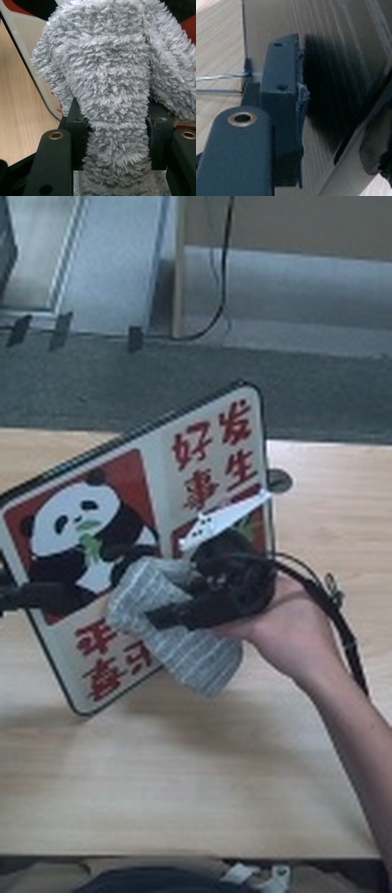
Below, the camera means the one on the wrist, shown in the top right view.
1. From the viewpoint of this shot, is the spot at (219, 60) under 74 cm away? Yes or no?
yes
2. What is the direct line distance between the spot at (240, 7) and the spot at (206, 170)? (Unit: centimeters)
34.3 cm
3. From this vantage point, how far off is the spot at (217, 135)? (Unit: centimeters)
7.2 cm
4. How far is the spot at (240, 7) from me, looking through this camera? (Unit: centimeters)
38.3 cm
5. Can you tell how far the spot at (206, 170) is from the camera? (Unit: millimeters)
63 mm
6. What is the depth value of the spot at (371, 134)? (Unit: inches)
3.1 in
